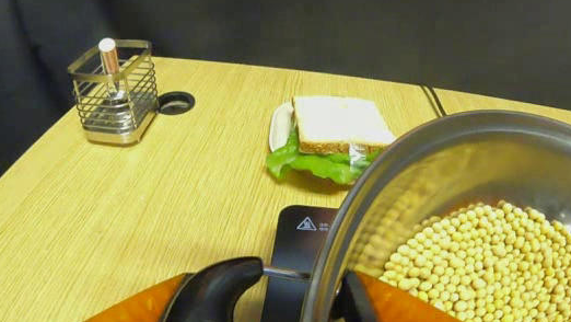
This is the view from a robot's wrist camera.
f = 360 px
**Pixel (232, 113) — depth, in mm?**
439

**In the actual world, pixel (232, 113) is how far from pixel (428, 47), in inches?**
14.7

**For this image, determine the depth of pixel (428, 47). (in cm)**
55.0

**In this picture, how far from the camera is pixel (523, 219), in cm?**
20.8

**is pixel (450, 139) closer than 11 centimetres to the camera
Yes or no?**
No.

